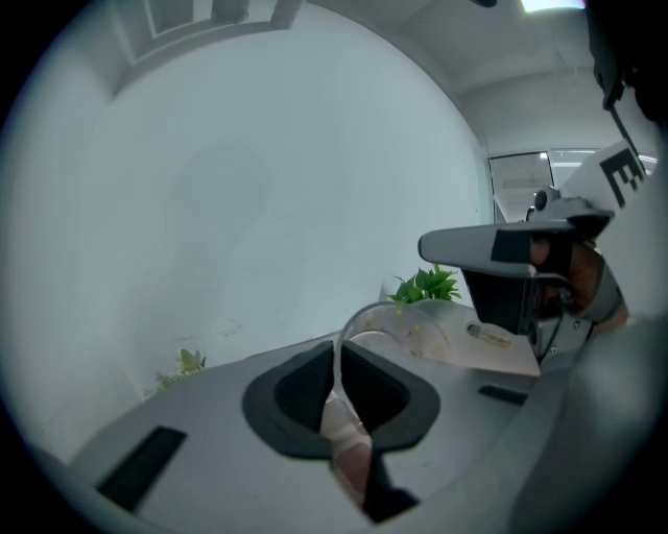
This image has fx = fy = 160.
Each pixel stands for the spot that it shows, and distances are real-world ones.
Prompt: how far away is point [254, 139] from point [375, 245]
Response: 48.3 cm.

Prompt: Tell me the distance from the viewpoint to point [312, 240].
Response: 42.4 cm.

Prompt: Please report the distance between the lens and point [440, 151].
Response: 74.0 cm.

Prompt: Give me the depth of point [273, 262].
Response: 38.0 cm.

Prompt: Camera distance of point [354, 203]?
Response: 47.4 cm.

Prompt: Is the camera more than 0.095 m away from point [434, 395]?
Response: No.

